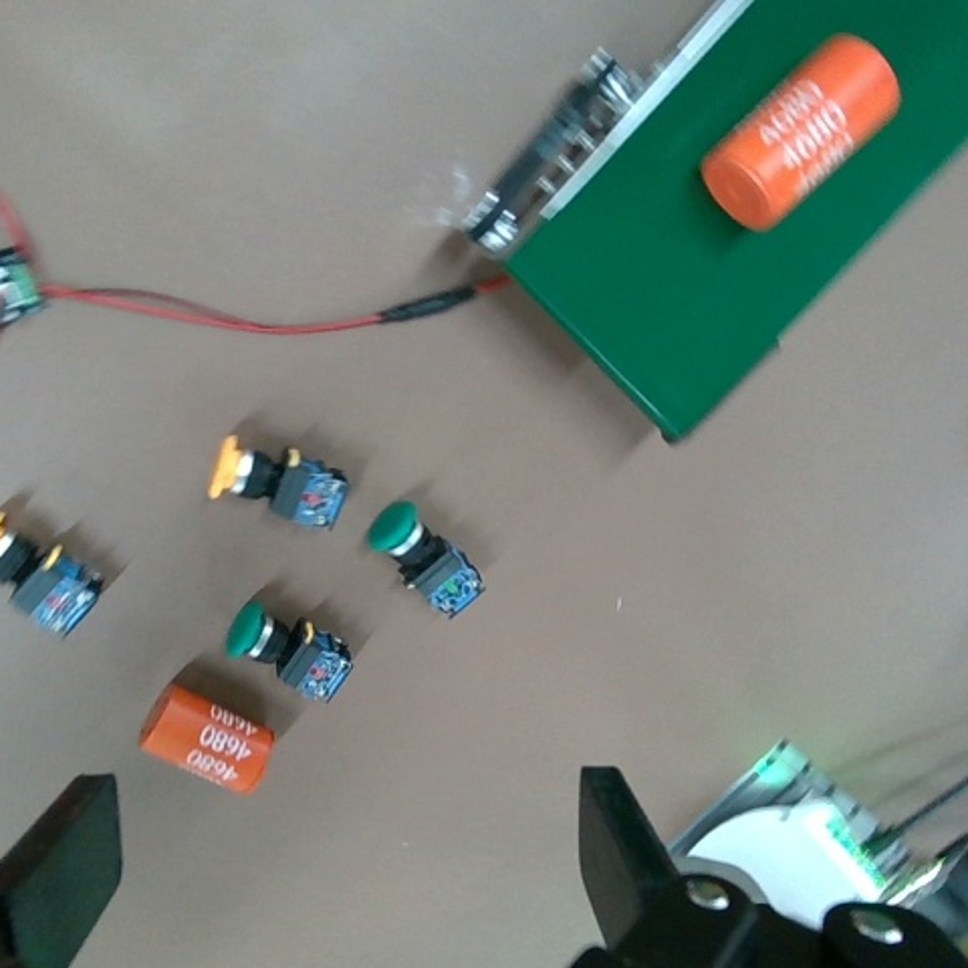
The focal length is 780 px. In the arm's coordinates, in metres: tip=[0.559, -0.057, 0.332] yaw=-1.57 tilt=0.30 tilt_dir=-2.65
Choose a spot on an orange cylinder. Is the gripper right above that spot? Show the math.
Orange cylinder: pixel (208, 739)
Spot straight below the gripper: (304, 405)
Error right in the image ≈ -0.075 m
Error up in the image ≈ -0.206 m
Image right, in the arm's axes = (cos(yaw), sin(yaw)) = (cos(-1.57), sin(-1.57)) = (0.001, -1.000)
Image up, in the arm's axes = (-sin(yaw), cos(yaw)) = (1.000, 0.001)
Move = error right × image right + error up × image up = -0.075 × (0.001, -1.000) + (-0.206) × (1.000, 0.001) = (-0.206, 0.075) m
Target = tip + move = (0.559, -0.057) + (-0.206, 0.075) = (0.353, 0.018) m
Length of the move = √((-0.206)² + 0.075²) = 0.219 m
Lined up (within 0.02 m)? 0.219 ≥ 0.02, so no
